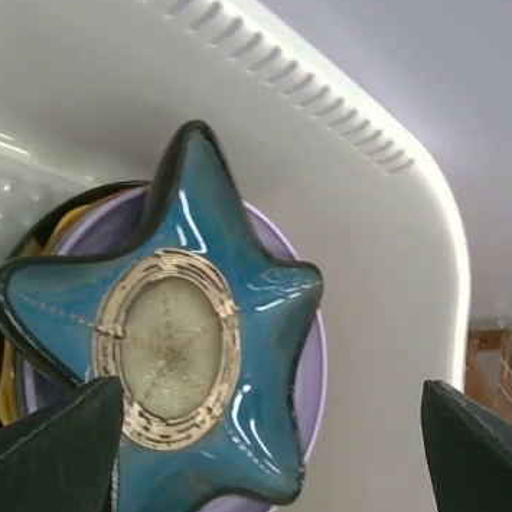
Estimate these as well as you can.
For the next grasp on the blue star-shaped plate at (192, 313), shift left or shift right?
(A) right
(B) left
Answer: (B) left
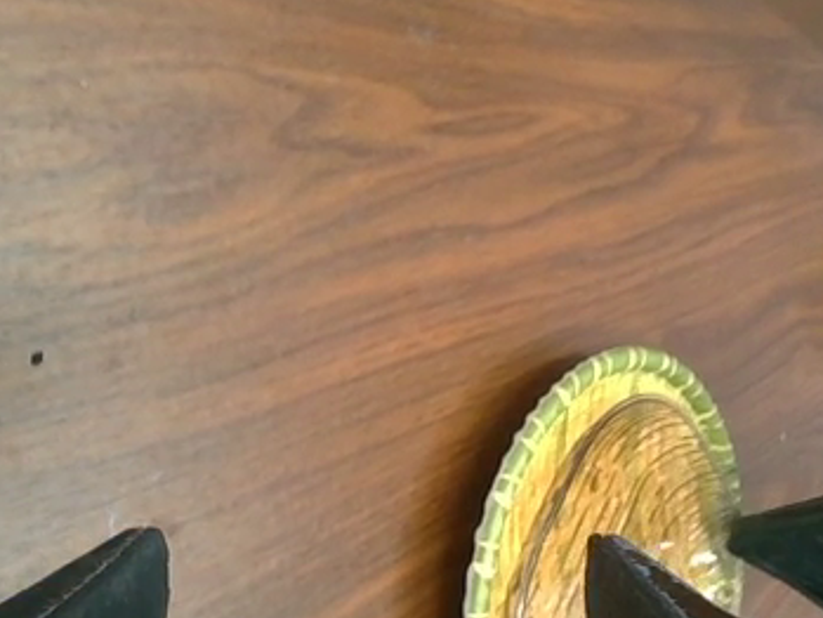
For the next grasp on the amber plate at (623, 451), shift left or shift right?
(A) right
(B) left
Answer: (A) right
